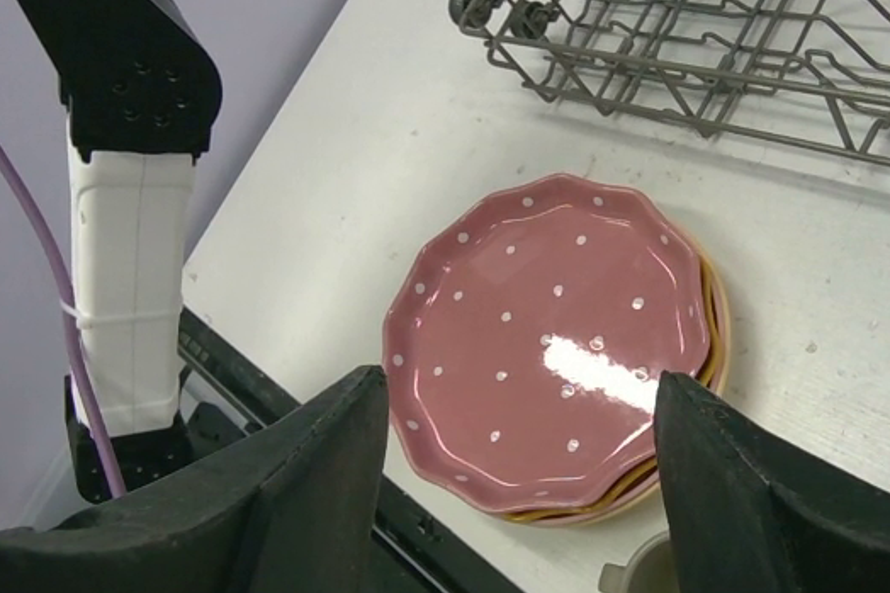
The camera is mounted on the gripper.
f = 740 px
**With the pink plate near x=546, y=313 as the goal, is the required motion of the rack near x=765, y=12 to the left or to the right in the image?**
left

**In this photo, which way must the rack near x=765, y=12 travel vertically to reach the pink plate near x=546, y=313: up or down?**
down

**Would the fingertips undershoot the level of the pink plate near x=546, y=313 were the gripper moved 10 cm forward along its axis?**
yes

